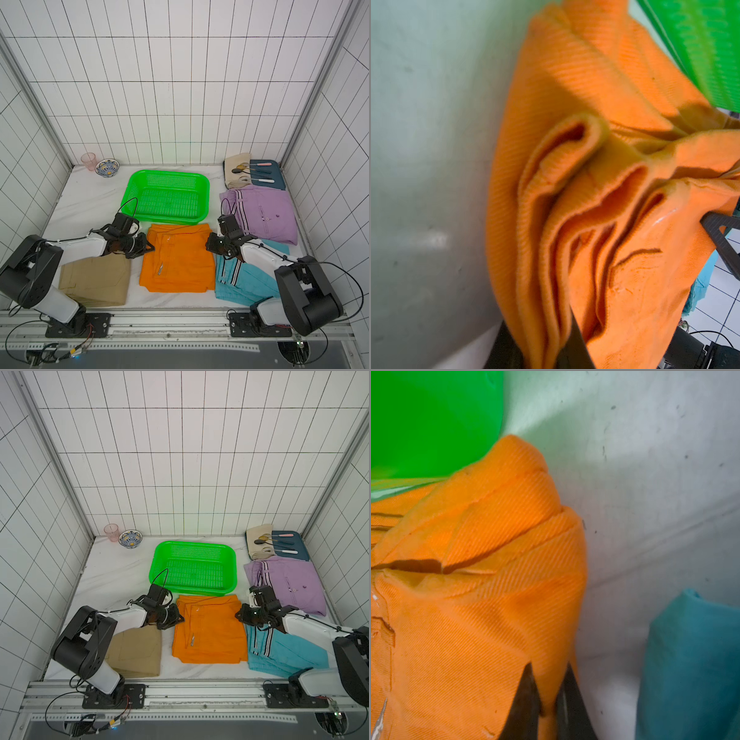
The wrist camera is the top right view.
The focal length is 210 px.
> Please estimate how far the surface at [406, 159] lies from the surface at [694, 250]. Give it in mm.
around 264 millimeters
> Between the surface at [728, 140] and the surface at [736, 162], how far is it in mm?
around 53 millimeters
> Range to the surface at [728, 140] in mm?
around 176 millimeters
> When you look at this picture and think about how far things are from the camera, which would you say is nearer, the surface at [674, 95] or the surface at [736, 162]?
the surface at [674, 95]
